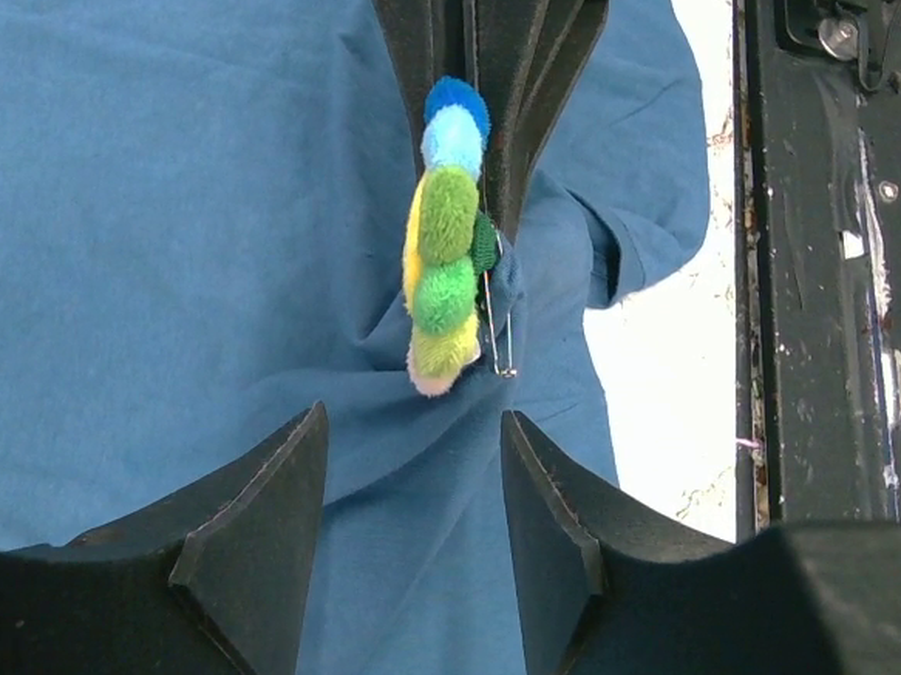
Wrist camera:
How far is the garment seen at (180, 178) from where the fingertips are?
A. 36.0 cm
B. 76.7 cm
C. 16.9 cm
C

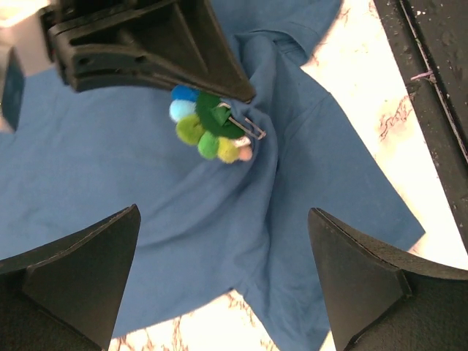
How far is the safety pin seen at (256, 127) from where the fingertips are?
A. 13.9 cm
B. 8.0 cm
B

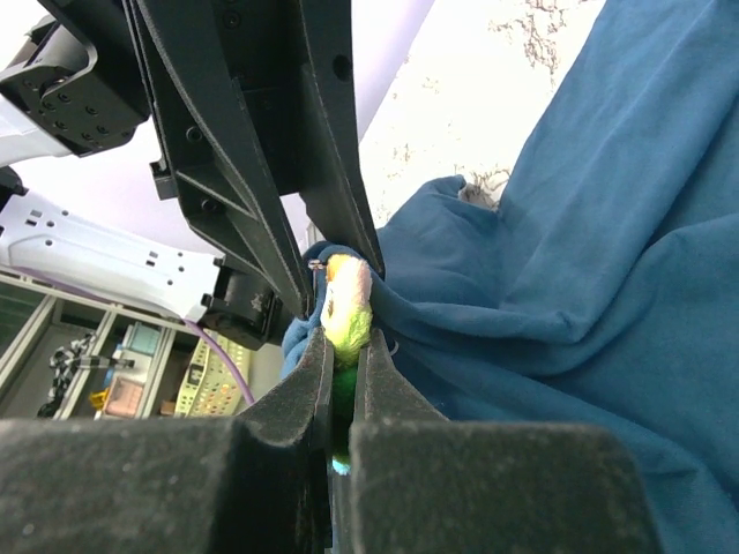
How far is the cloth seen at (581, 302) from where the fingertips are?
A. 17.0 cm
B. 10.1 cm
B

